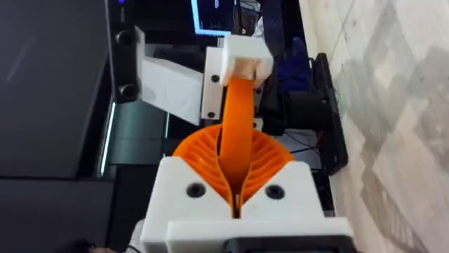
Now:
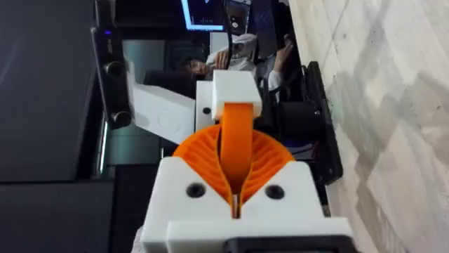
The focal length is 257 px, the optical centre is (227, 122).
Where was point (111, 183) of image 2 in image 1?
[112, 182]
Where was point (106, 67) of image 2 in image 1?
[117, 36]
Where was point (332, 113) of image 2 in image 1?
[339, 102]
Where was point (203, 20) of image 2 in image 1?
[212, 26]
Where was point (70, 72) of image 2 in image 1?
[78, 71]
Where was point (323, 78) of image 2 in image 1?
[330, 69]
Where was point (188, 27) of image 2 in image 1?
[196, 32]
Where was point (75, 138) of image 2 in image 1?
[78, 136]
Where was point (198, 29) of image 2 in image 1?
[206, 34]
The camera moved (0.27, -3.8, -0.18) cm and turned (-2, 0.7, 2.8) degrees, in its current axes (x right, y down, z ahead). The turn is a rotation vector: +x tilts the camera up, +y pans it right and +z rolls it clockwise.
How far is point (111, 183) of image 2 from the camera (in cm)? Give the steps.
Match in image 1: (112, 182)
Lens distortion: small
Without the rotation = (112, 182) rotated by (2, -0.7, -2.8) degrees = (112, 179)
Shift in y = 179 − 183 = -4 px, too small to triangulate
Estimated depth ≈ 235.3 cm
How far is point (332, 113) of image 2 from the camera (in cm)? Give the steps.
Match in image 1: (339, 102)
Lens distortion: small
Without the rotation = (339, 102) rotated by (2, -0.7, -2.8) degrees = (334, 88)
Shift in y = 88 − 113 = -25 px
Pixels from centre = 88 − 122 = -34 px
Depth = (focal length × move down − pixels from centre × move ahead) / shift = (257 × (-3.8) − (-34) × (-0.18)) / (-25) = (-976.6 − 6.12) / (-25) = -982.72 / (-25) = 39.3 cm
